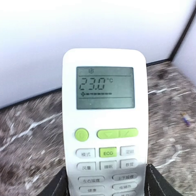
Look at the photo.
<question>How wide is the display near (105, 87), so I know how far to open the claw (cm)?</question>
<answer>3.5 cm</answer>
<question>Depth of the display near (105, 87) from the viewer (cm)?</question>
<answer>8.5 cm</answer>
